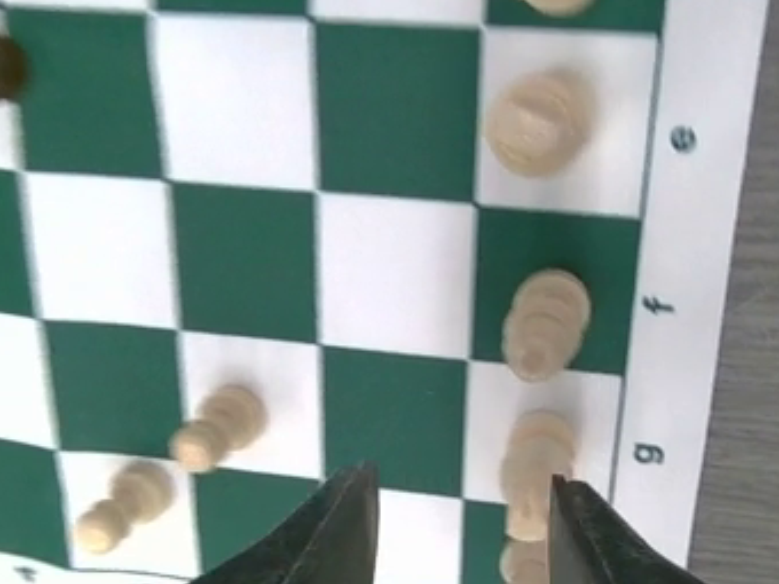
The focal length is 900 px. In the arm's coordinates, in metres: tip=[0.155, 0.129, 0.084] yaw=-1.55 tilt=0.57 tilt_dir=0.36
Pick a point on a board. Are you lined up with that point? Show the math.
Board: pixel (239, 184)
Going straight down, the gripper lands at: (525, 373)
Gap right in the picture ≈ -0.067 m
Gap up in the picture ≈ 0.043 m
Picture right, in the arm's axes = (cos(yaw), sin(yaw)) = (cos(-1.55), sin(-1.55)) = (0.021, -1.000)
Picture up, in the arm's axes = (-sin(yaw), cos(yaw)) = (1.000, 0.021)
Move = gap right · picture right + gap up · picture up = -0.067 · (0.021, -1.000) + 0.043 · (1.000, 0.021) = (0.042, 0.068) m
Target = tip + move = (0.155, 0.129) + (0.042, 0.068) = (0.197, 0.197) m
Distance to move = √(0.042² + 0.068²) = 0.080 m
Lined up (within 0.02 m)? 0.080 ≥ 0.02, so no
